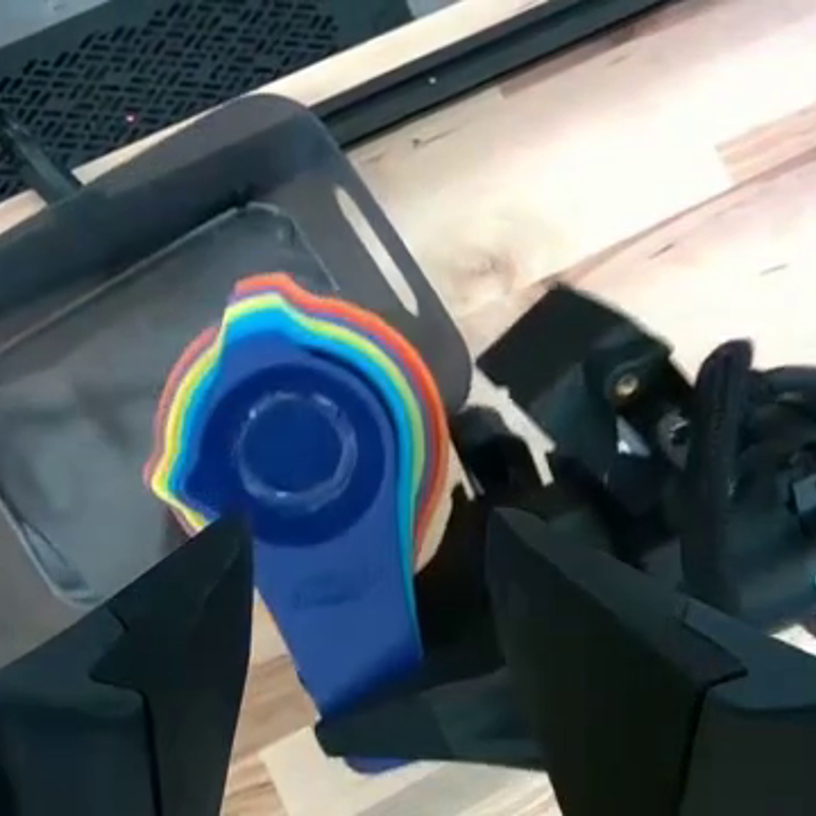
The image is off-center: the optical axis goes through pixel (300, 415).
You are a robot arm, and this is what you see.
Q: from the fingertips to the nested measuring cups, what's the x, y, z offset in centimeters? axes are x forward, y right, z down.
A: (8.1, -0.9, -1.2)
